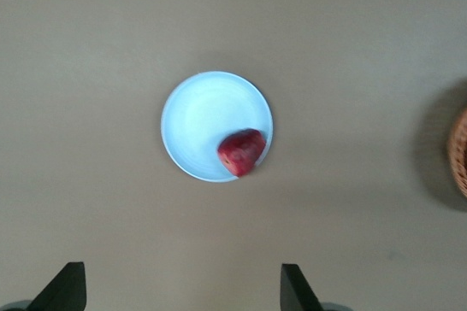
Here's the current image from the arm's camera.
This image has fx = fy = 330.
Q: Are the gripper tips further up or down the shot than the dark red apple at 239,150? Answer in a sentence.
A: In the shot, the gripper tips appear further down.
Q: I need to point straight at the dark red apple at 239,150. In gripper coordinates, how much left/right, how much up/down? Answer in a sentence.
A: In the gripper's frame, pointing the fingers straight at the dark red apple at 239,150 calls for a shift of 7.1 cm right and 4.0 cm up.
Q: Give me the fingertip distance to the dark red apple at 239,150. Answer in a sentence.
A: The dark red apple at 239,150 is located 41.0 cm from the end effector's fingertips.
